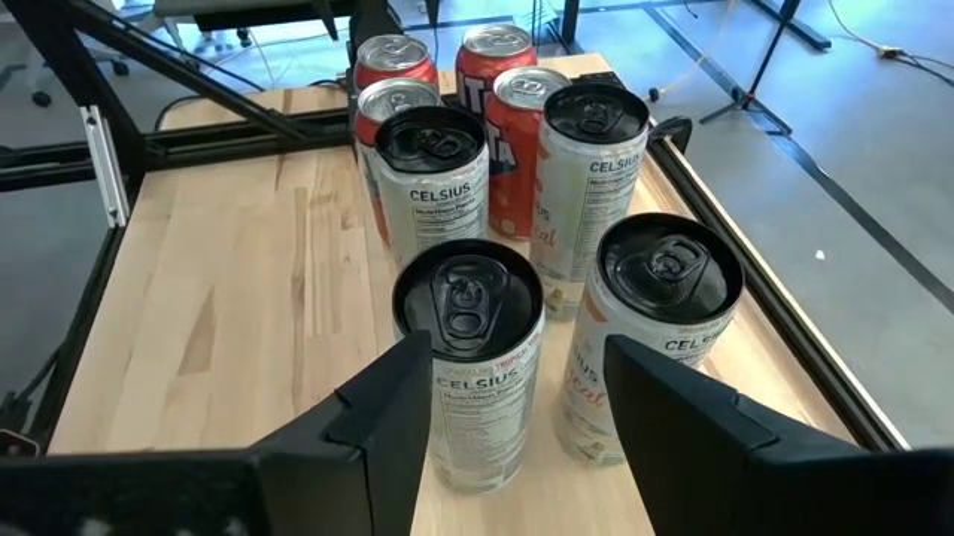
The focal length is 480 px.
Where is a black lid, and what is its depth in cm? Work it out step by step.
Location: (428, 140)
Endpoints: (376, 142), (483, 136)
Apparent size = √((483 − 376)² + (142 − 136)²) = 107 px
True size ≈ 5.3 cm
Distance = focal length × true size / apparent size = 480 × 5.3 / 107 = 23.8 cm
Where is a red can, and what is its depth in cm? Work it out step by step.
Location: (495, 51)
Endpoints: (458, 90), (520, 29)
Apparent size = √((520 − 458)² + (90 − 29)²) = 87 px
True size ≈ 6.8 cm
Distance = focal length × true size / apparent size = 480 × 6.8 / 87 = 37.5 cm
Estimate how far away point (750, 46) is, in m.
2.724
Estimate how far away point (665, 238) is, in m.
0.193
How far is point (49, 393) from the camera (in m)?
0.468
